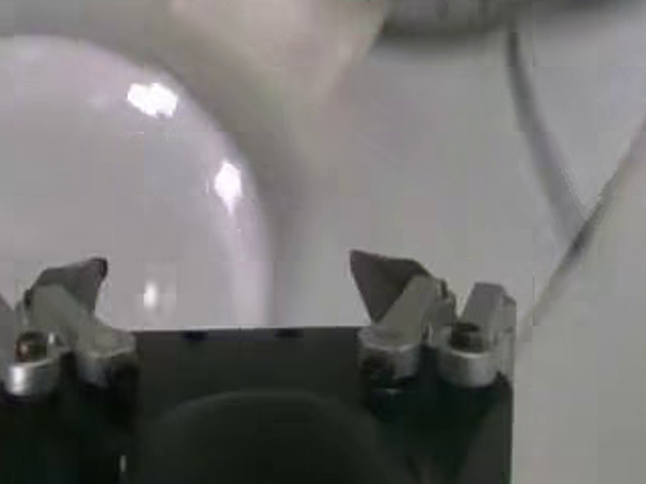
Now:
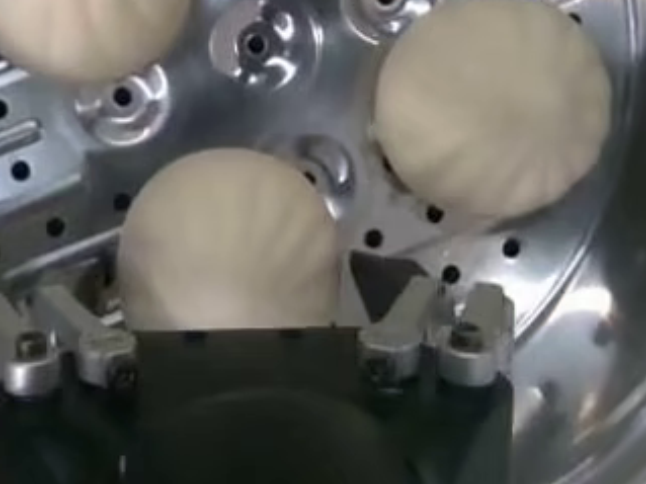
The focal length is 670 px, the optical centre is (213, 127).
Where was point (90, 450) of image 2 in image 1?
on the gripper
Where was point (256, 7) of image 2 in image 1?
out of view
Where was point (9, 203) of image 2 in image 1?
out of view
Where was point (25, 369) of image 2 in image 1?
on the gripper
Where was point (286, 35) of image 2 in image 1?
out of view
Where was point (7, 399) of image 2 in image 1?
on the gripper
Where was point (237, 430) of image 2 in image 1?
on the gripper
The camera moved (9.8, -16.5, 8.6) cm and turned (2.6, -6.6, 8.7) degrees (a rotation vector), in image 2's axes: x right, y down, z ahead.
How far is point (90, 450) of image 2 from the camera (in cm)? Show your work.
Same point in image 1: it moves with the camera, so can't triangulate
Depth: about 11.8 cm
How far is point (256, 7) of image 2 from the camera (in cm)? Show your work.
Same point in image 1: out of view, so can't triangulate
Depth: about 24.1 cm
